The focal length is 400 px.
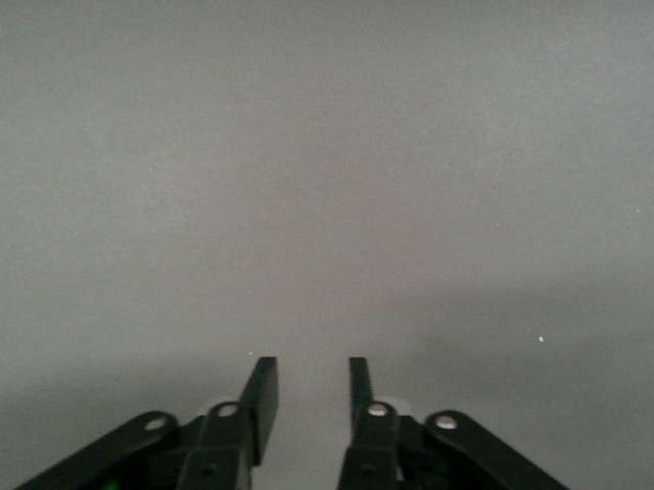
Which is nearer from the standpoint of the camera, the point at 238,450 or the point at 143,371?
the point at 238,450

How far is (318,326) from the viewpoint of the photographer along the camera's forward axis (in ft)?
0.878

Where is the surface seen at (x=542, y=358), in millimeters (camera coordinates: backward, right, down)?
(-272, 146, 78)

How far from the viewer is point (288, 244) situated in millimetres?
266

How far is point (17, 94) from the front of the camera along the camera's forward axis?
10.22 inches

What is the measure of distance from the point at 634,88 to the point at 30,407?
464mm

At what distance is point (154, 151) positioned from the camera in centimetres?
26.2

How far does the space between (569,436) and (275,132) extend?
0.292 m

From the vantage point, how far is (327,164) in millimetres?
265

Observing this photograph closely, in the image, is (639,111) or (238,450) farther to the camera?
(639,111)

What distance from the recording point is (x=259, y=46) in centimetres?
26.3

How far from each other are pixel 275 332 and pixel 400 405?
9.7 cm

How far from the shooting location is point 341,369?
269mm

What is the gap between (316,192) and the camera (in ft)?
0.871

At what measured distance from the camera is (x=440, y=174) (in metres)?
0.267

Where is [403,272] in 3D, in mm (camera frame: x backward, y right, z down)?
(-268, 49, 17)

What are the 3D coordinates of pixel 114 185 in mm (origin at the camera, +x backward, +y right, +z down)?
(-262, -144, -41)

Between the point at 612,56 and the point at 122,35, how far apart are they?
0.331 metres

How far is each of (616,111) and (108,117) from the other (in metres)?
0.344

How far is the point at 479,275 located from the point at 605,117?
0.454 ft

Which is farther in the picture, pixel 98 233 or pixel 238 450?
pixel 98 233
